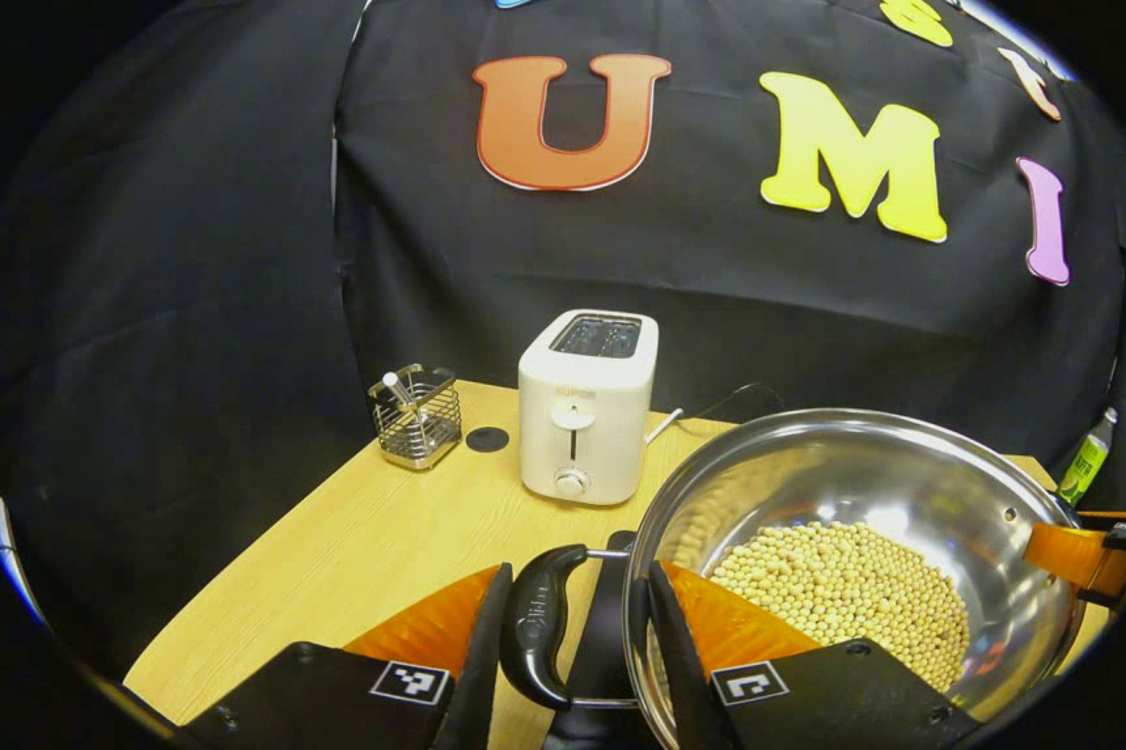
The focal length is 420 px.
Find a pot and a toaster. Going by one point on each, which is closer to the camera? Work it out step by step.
Pot: pixel (871, 528), depth ≈ 21.6 cm
Toaster: pixel (587, 403), depth ≈ 36.3 cm
Comparison: 21.6 < 36.3
Closer to the camera: pot
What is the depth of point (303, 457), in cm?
65.5
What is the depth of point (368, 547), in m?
0.317
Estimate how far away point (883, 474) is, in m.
0.222
